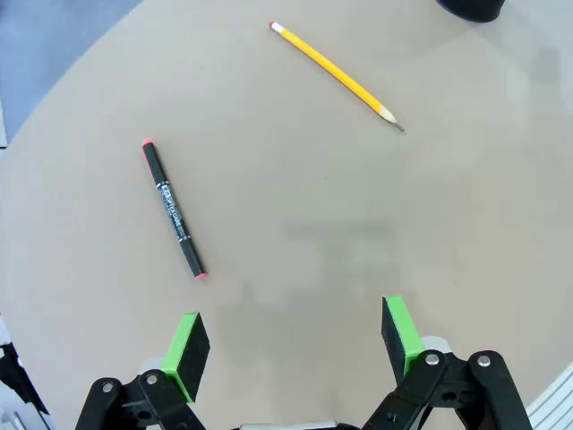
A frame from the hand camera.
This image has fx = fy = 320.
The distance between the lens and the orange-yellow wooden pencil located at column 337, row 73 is 253 mm.
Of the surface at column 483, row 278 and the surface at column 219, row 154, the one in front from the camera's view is the surface at column 483, row 278.
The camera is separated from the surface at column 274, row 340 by 245 mm.
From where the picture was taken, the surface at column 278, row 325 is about 246 mm away.
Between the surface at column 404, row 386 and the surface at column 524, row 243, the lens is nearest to the surface at column 404, row 386.
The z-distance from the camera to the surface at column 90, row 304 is 276 mm.
